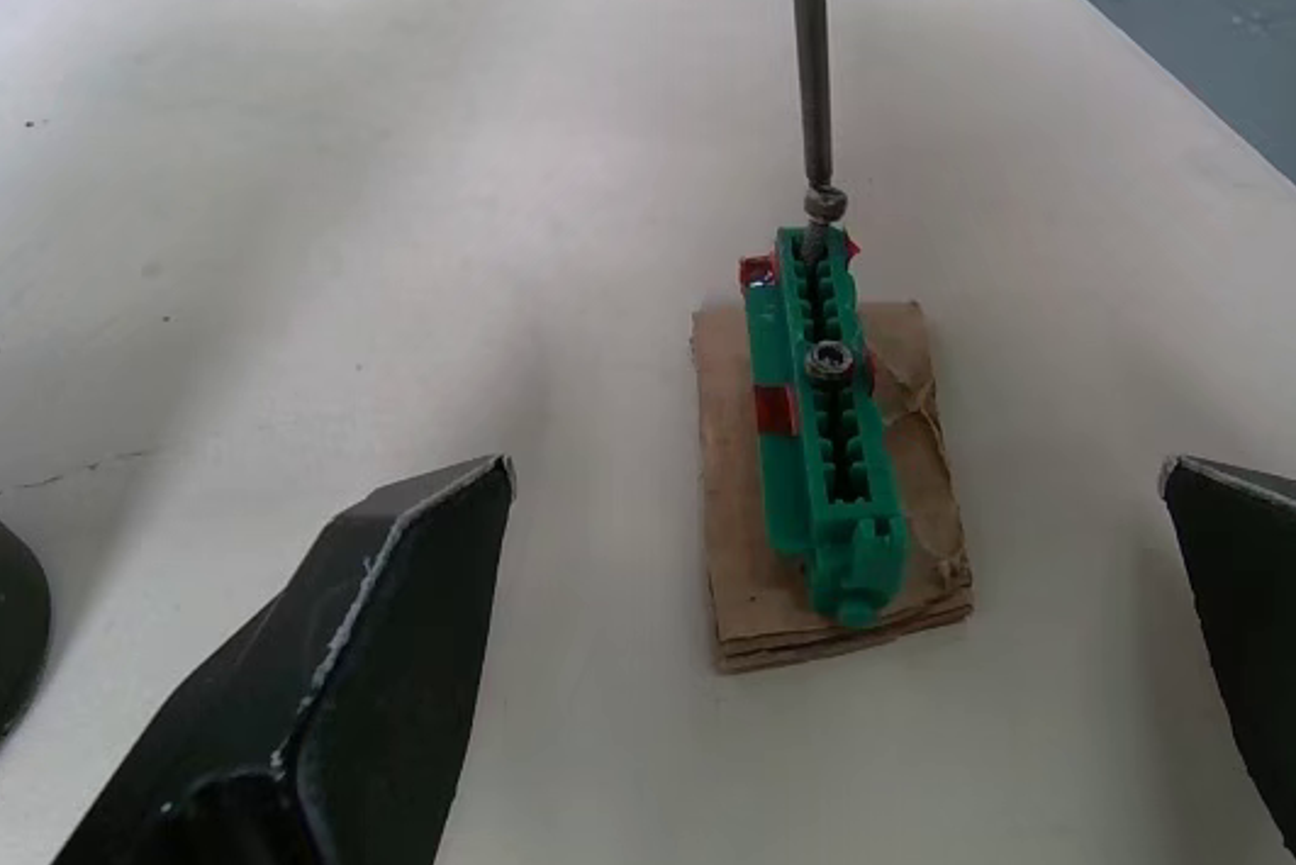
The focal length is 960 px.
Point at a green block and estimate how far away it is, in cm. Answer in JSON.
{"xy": [827, 473], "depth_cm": 9.5}
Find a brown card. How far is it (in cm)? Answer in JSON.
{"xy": [768, 627], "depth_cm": 9.8}
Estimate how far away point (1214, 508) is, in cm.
9.0
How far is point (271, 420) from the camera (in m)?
0.12
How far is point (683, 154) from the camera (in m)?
0.16
